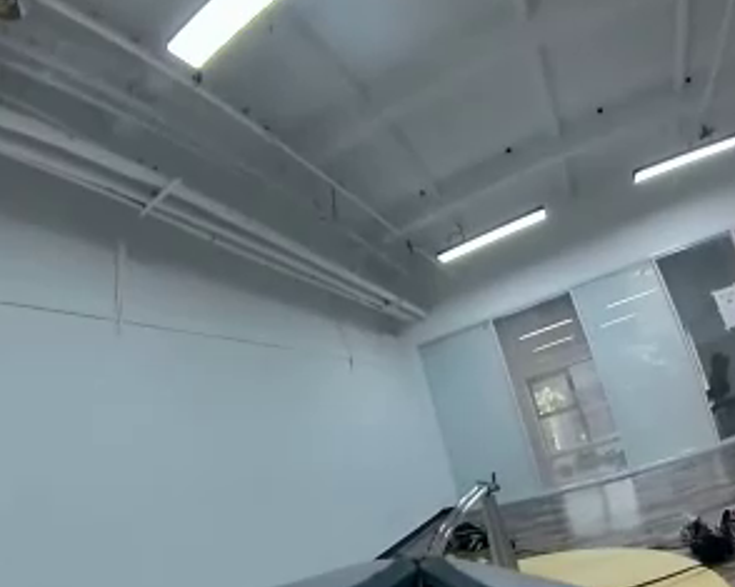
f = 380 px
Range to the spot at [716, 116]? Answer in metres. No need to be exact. 3.4
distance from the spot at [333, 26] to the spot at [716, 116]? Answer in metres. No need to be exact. 4.4
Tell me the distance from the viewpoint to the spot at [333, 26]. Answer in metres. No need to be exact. 2.7
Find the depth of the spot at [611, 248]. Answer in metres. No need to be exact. 4.3
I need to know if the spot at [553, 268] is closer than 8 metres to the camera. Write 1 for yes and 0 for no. 1
